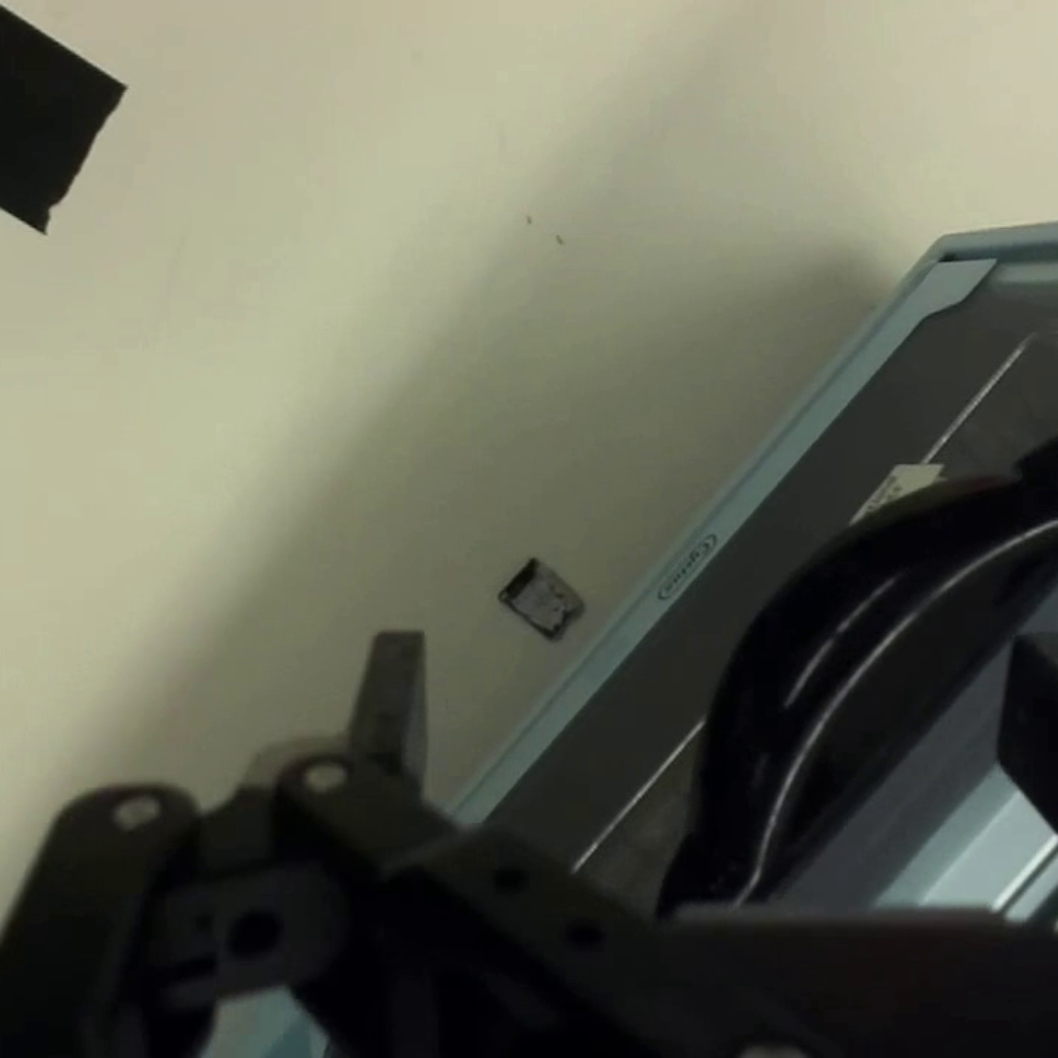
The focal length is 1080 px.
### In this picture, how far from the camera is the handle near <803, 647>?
0.197m.

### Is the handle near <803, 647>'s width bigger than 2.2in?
No.

